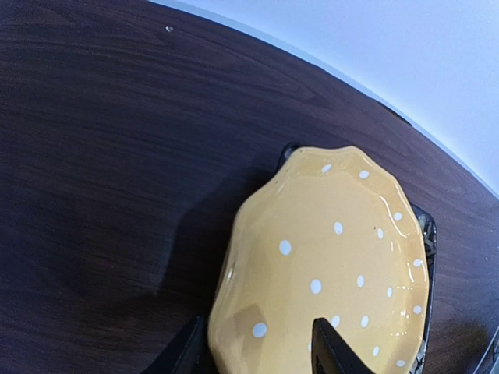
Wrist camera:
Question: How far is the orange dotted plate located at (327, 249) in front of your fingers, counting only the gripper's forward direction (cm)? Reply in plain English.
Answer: Measured along the approach axis, the fingertips are short of the orange dotted plate located at (327, 249) by 6.8 cm.

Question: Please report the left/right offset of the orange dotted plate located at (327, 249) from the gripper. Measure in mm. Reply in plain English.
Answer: Centering the tool tip on the orange dotted plate located at (327, 249) calls for a sideways translation of 43 mm right.

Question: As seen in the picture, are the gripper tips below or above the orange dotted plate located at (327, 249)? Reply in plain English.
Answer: In the picture, the gripper tips are below the orange dotted plate located at (327, 249).

